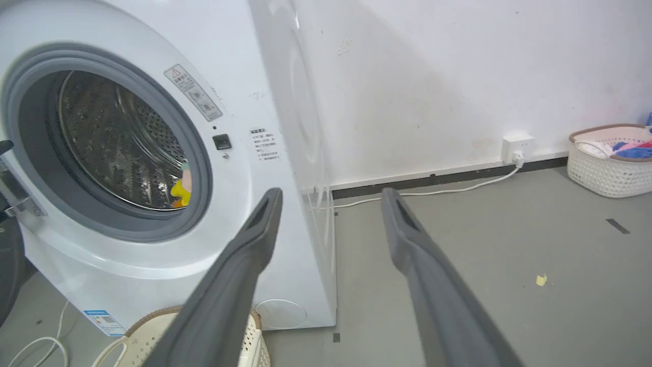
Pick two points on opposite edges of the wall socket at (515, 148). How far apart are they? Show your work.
Actual size ~ 11.3 cm
Edges: (501, 148), (534, 148)
Size in the image = 534 - 501 = 33 px
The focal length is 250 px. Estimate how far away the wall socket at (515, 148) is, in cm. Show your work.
Depth = focal length * actual size / size in the image = 250 * 11.3 / 33 = 85.6 cm
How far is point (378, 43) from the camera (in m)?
0.76
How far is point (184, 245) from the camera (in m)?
0.47
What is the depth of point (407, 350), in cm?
51.2
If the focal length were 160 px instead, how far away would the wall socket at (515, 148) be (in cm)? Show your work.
Depth = focal length * actual size / size in the image = 160 * 11.3 / 33 = 54.8 cm
